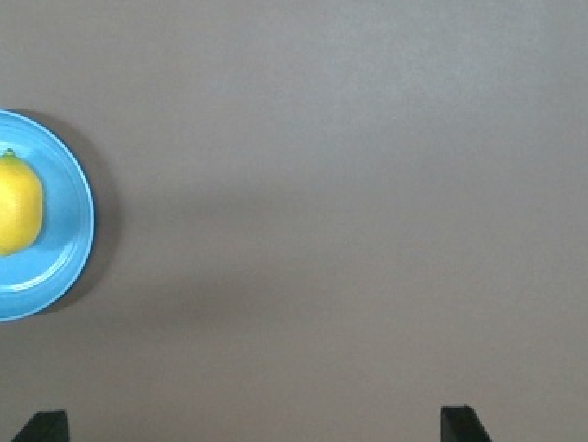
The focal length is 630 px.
The lateral correction needed for the lemon @ (4, 204) is to the left.
The approach-axis offset between the TCP and the lemon @ (4, 204) is 37 centimeters.
